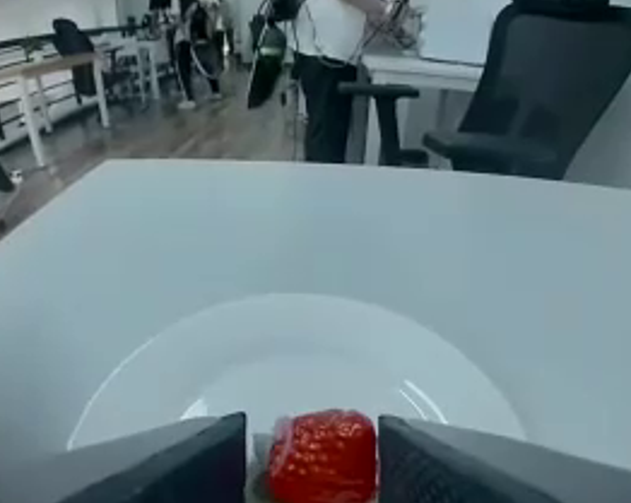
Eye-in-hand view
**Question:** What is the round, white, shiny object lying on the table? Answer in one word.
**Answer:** Plate

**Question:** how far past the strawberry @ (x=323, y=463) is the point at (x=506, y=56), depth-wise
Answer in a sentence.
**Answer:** How much farther the point at (x=506, y=56) is than the strawberry @ (x=323, y=463) from the camera: 787mm.

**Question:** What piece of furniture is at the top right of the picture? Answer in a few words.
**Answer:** A black office chair

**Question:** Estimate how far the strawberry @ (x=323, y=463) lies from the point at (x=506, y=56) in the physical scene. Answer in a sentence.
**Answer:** The straight-line distance between the point at (x=506, y=56) and the strawberry @ (x=323, y=463) is 1135mm.

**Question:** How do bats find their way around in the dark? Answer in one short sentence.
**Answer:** Many bats make high-pitched sounds and listen for the echoes.

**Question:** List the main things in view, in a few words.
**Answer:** Gripper, red object, plate, tables, chairs, people

